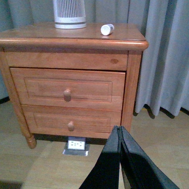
The TCP must translate sideways to align with the bottle seen at (x=107, y=29), by 0.2 centimeters to the left.
The approach-axis offset between the TCP and the bottle seen at (x=107, y=29) is 42.7 centimeters.
